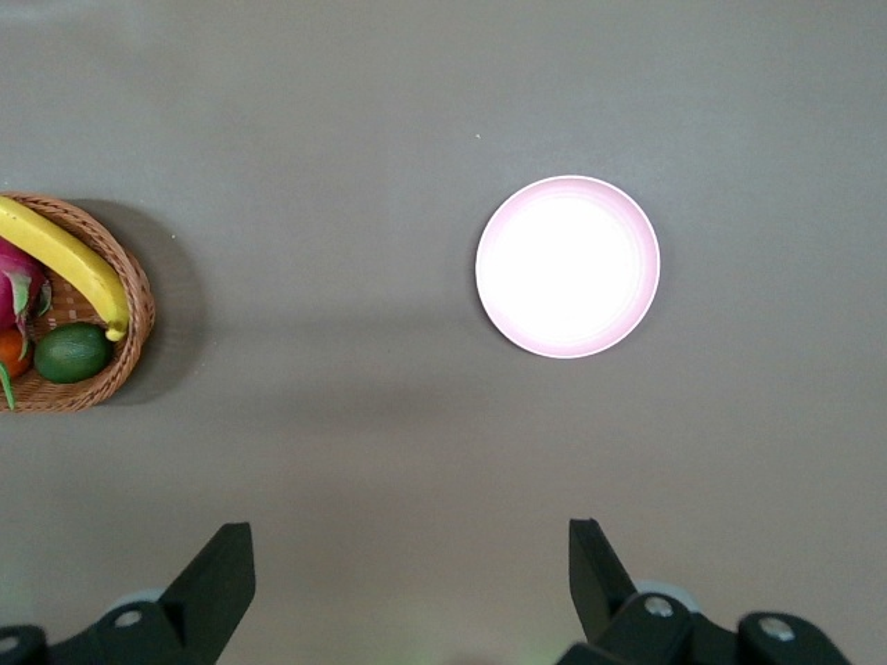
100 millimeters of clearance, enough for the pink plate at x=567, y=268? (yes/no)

no

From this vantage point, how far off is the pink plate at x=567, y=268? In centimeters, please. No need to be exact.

59 centimeters

